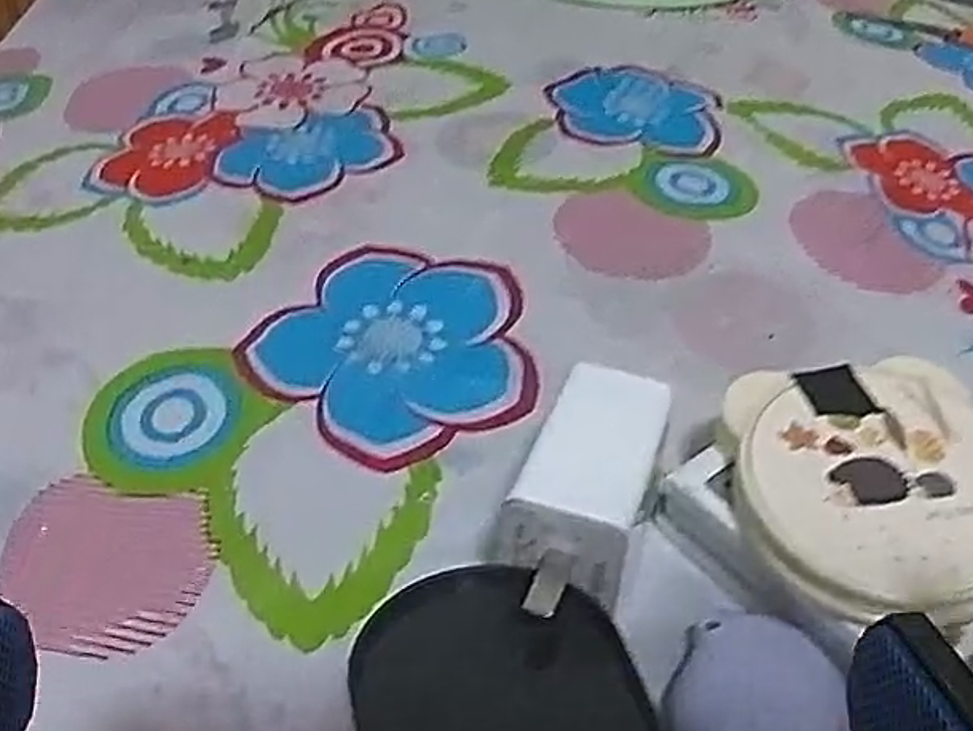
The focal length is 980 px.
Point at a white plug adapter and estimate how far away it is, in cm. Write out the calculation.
Pixel: (586, 471)
Edges: (523, 461), (646, 498)
Apparent span = sqrt((646 - 523)**2 + (498 - 461)**2) = 128 px
Actual span ~ 2.6 cm
Depth = focal length * actual span / apparent span = 980 * 2.6 / 128 = 19.9 cm
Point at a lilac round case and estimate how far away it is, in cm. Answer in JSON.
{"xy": [753, 695], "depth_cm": 18.1}
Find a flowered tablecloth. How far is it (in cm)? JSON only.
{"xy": [171, 264], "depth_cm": 31.7}
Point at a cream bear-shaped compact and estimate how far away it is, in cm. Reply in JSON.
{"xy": [881, 487], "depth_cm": 19.8}
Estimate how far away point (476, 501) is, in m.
0.238
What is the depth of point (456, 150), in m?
0.372
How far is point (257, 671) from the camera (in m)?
0.200
